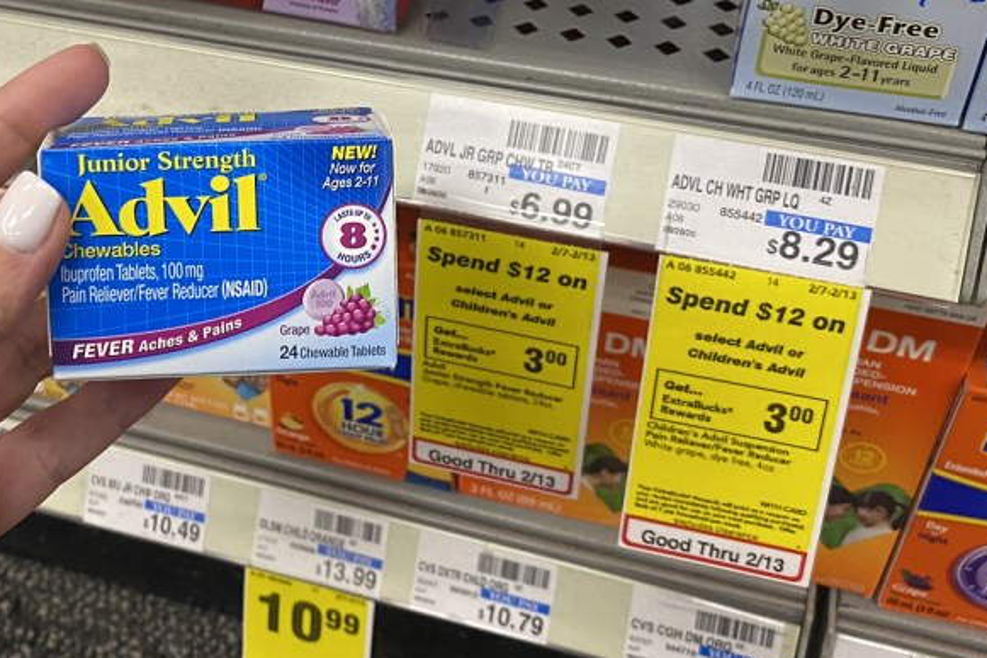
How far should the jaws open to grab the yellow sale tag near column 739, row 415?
2.7 inches

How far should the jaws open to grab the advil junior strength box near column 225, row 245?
3.1 inches

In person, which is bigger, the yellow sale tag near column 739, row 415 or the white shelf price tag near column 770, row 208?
the yellow sale tag

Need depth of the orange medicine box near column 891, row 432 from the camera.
22.3 inches

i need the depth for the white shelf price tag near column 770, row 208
19.8 inches

